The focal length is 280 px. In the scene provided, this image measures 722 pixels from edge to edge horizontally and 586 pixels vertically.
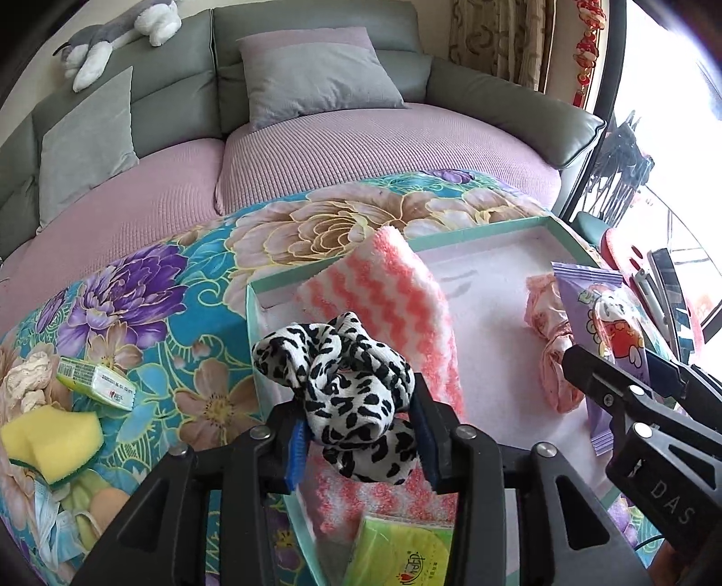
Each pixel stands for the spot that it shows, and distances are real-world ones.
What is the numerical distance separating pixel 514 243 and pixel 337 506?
258mm

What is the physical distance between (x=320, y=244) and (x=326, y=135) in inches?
13.14

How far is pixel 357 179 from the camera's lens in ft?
1.19

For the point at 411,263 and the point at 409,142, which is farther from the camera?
the point at 409,142

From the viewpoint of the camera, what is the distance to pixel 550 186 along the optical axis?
0.54 meters

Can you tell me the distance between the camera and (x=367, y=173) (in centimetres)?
36.7

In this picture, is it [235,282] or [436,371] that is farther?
[235,282]

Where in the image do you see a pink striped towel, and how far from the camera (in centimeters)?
[397, 307], 15.1 centimeters

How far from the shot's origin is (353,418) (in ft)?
0.28

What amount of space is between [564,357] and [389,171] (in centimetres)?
35.6

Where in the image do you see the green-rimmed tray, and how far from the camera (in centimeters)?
[474,237], 21.5 centimeters

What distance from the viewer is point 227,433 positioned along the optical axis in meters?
0.15

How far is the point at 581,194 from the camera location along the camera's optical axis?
2.878 feet

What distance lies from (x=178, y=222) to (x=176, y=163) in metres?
0.27

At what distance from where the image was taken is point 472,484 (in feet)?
0.18

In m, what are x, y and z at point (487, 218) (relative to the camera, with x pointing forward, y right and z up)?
(0.277, 0.143, 0.103)

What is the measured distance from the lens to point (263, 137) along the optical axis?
47.1 cm

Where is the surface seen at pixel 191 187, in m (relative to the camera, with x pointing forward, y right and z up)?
(0.373, -0.285, 0.208)
